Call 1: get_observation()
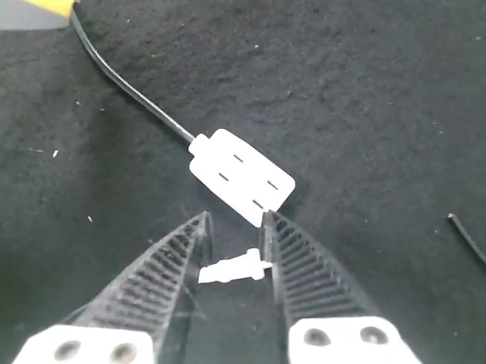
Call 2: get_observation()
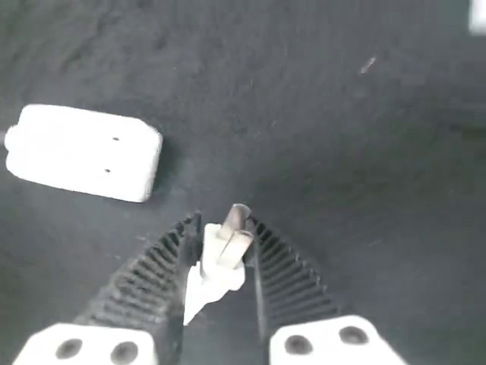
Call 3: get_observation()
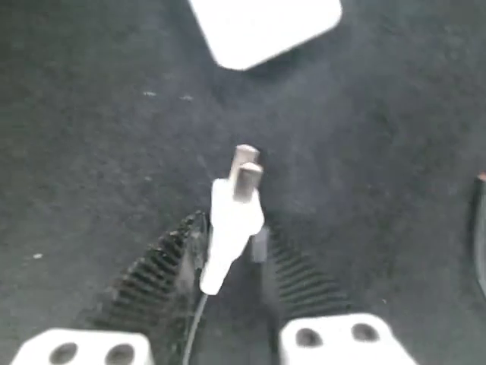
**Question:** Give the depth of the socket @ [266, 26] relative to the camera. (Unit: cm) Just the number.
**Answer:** 8.5

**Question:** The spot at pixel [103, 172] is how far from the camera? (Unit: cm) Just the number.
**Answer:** 10.9

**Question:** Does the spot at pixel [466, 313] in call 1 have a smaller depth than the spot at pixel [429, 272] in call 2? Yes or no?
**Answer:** no

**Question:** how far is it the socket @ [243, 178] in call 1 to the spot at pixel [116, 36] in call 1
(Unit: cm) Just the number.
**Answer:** 11.2

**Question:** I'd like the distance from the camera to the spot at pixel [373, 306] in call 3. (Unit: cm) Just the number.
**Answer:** 14.2

